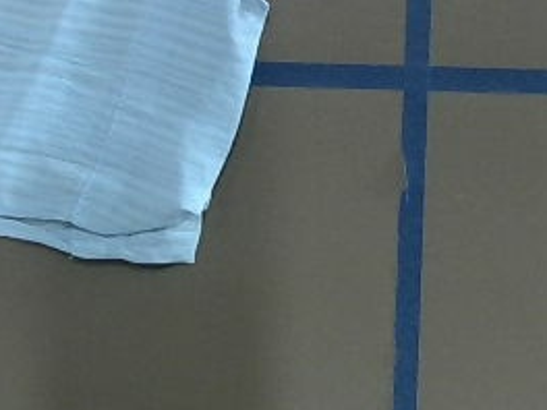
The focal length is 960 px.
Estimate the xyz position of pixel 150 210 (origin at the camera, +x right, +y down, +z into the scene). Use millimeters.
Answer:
(-49, 2, 383)

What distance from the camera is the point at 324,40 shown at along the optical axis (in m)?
0.38

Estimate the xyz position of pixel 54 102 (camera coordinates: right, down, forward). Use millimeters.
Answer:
(-88, -41, 391)

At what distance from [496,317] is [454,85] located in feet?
0.31

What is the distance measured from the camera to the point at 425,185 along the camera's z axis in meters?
0.38

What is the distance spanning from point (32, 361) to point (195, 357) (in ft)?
0.22

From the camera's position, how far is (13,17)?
39.6 cm

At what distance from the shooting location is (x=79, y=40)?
1.285 ft

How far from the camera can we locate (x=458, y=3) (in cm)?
37.9

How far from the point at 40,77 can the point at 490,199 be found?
7.36 inches

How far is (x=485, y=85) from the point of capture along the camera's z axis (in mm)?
377

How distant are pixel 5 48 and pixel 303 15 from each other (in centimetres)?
12.2

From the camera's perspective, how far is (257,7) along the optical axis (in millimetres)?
384

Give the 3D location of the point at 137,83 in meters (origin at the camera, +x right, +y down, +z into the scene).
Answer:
(-0.054, -0.049, 0.389)

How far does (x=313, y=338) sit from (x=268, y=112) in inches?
3.64

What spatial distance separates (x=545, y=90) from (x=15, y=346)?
23.7 cm

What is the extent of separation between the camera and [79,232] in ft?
1.27

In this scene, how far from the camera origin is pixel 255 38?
0.38 metres
